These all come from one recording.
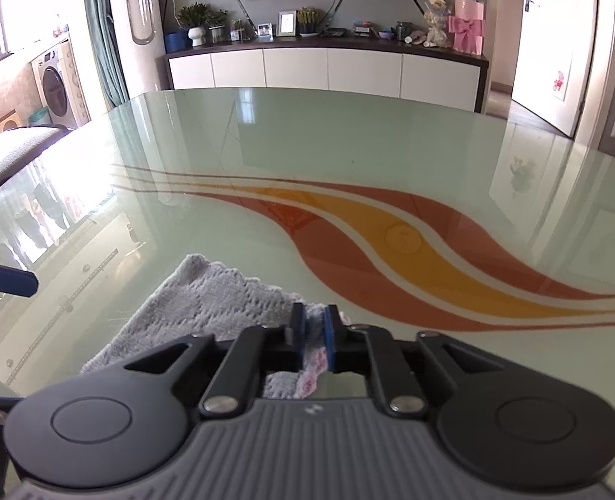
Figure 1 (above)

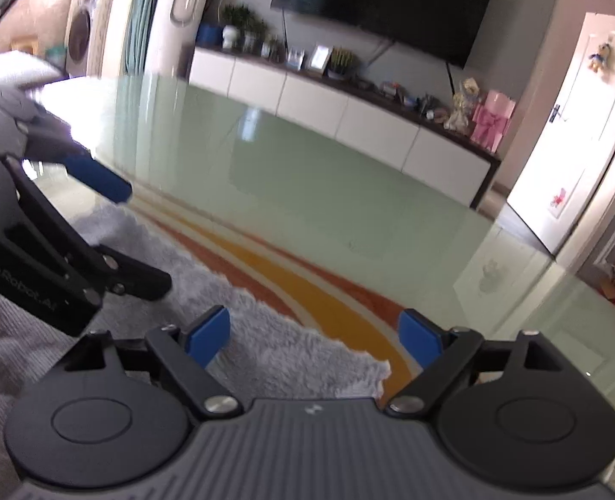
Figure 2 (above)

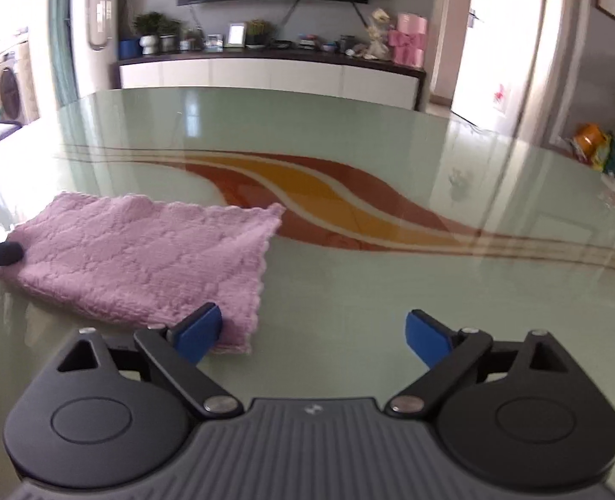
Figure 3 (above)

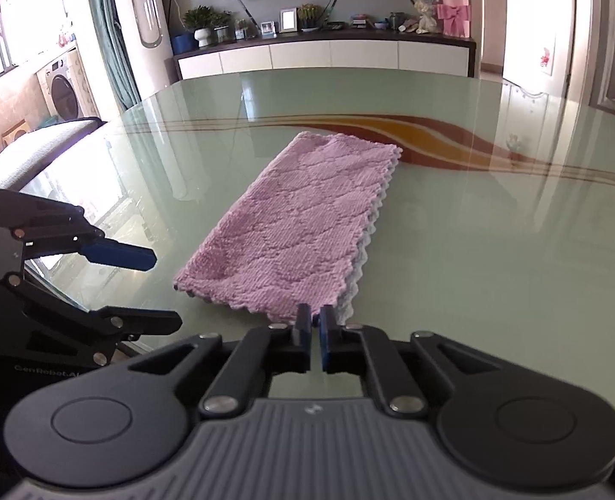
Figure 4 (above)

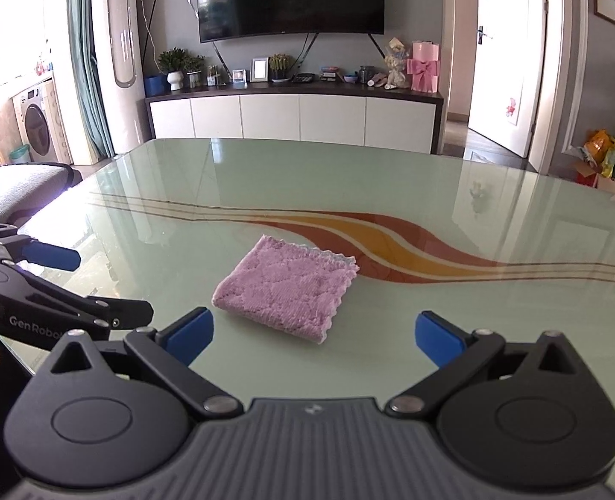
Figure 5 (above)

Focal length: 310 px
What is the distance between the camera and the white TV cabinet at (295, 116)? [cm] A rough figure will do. About 169 cm.
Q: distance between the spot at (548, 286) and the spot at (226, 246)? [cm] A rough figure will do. About 41 cm.
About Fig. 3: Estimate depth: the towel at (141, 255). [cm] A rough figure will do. About 18 cm.
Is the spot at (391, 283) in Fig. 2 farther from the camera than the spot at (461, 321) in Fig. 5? No.
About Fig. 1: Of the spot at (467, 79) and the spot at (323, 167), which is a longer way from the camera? The spot at (467, 79).
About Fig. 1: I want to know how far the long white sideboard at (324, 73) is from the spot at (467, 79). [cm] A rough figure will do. About 73 cm.
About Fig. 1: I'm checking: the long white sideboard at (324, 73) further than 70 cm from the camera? Yes.
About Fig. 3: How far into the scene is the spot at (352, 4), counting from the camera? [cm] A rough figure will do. About 139 cm.
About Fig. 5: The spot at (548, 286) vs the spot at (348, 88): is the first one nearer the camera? Yes.
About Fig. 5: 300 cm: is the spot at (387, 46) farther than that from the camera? No.
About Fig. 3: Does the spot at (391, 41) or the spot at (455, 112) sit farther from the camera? The spot at (455, 112).
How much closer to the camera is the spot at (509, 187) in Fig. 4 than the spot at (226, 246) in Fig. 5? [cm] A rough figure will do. 14 cm.
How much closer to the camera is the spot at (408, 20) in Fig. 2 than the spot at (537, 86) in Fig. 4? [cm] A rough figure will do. 47 cm.
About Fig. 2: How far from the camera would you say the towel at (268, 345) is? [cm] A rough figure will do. About 16 cm.
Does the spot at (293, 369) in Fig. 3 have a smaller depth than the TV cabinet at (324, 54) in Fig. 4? Yes.
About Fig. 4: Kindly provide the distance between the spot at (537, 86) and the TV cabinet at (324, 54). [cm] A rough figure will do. About 175 cm.
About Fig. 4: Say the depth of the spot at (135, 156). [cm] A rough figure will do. About 41 cm.
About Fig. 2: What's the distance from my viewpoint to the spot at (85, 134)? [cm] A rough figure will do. About 28 cm.
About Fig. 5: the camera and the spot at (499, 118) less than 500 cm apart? Yes.
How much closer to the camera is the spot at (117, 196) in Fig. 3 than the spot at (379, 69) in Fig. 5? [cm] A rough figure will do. 143 cm.
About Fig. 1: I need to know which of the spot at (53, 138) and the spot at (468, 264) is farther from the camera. The spot at (53, 138).
